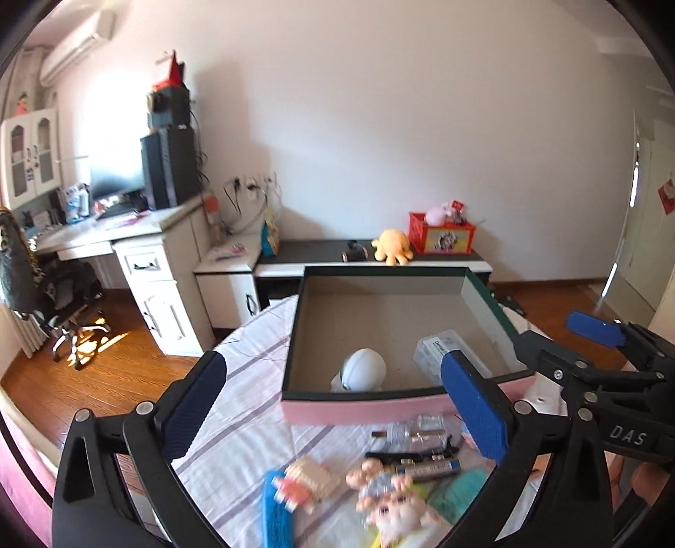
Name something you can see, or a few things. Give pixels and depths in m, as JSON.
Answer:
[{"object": "white round toy", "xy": [362, 370], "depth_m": 0.222}]

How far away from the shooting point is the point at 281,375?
0.29 meters

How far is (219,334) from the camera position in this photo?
1.30 m

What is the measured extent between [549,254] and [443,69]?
160.8 cm

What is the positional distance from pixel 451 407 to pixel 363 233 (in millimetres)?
1285

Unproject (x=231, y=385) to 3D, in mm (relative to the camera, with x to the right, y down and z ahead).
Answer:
(-118, 127, 272)

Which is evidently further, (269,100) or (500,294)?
(500,294)

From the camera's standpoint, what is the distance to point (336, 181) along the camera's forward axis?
1298 millimetres

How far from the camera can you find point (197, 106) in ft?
3.38

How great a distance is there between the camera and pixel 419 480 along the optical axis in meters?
0.17

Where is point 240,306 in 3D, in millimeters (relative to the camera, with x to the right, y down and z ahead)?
(-436, 140, 1194)

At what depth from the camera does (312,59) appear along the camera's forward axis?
37.98 inches

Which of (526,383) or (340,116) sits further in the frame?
(340,116)

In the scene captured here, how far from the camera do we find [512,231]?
57.43 inches

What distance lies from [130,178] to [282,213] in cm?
92.1

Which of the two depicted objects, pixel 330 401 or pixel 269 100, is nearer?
pixel 330 401

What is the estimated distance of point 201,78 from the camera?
95.1 cm

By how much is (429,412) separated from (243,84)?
1.48m
